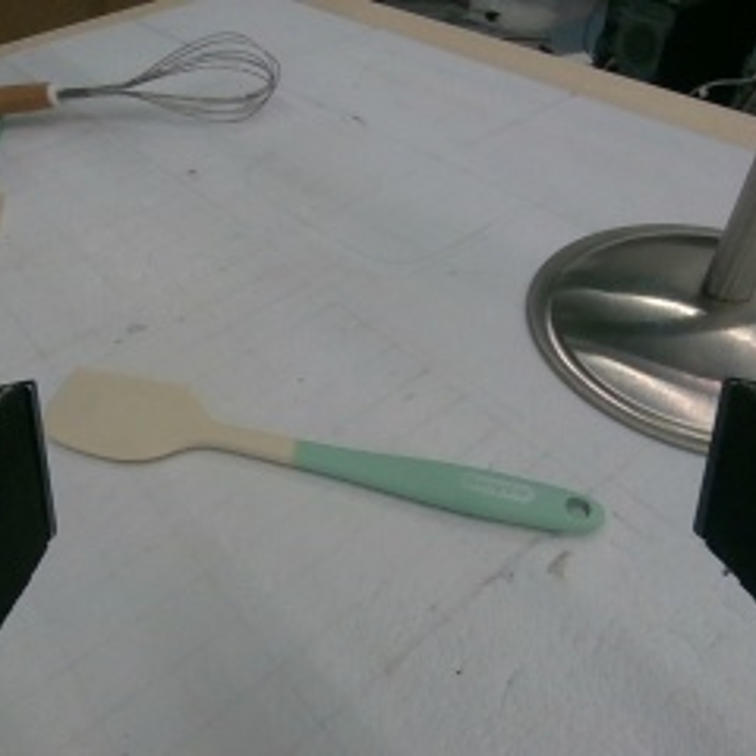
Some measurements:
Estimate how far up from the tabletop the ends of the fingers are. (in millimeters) 113mm
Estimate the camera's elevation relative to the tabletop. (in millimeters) 197mm
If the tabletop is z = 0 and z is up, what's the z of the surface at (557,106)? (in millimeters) 0mm
